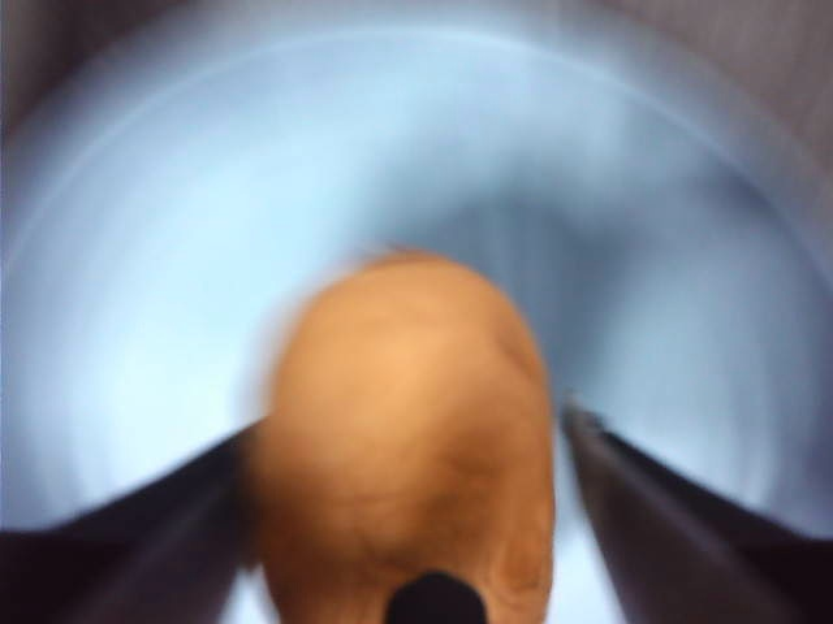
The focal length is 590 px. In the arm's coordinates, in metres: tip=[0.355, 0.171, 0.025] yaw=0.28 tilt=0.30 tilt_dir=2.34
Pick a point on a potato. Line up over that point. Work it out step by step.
Potato: at (404, 364)
Where the gripper would land: (426, 423)
Offset right in the picture ≈ 0.002 m
Offset up in the picture ≈ 0.021 m
Picture right, in the arm's axes = (cos(yaw), sin(yaw)) = (cos(0.28), sin(0.28)) = (0.961, 0.276)
Picture up, in the arm's axes = (-sin(yaw), cos(yaw)) = (-0.276, 0.961)
Move = offset right × picture right + offset up × picture up = 0.002 × (0.961, 0.276) + 0.021 × (-0.276, 0.961) = (-0.004, 0.021) m
Target = tip + move = (0.355, 0.171) + (-0.004, 0.021) = (0.351, 0.192) m
Length of the move = √((-0.004)² + 0.021²) = 0.021 m
Already lined up (within 0.02 m)? 0.021 ≥ 0.02, so no
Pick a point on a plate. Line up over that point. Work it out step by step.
Plate: at (156, 195)
Where the gripper would land: (426, 423)
Offset right in the picture ≈ -0.058 m
Offset up in the picture ≈ 0.050 m
Picture right, in the arm's axes = (cos(yaw), sin(yaw)) = (cos(0.28), sin(0.28)) = (0.961, 0.276)
Picture up, in the arm's axes = (-sin(yaw), cos(yaw)) = (-0.276, 0.961)
Move = offset right × picture right + offset up × picture up = -0.058 × (0.961, 0.276) + 0.050 × (-0.276, 0.961) = (-0.070, 0.032) m
Target = tip + move = (0.355, 0.171) + (-0.070, 0.032) = (0.285, 0.203) m
Length of the move = √((-0.070)² + 0.032²) = 0.077 m
Already lined up (within 0.02 m)? 0.077 ≥ 0.02, so no
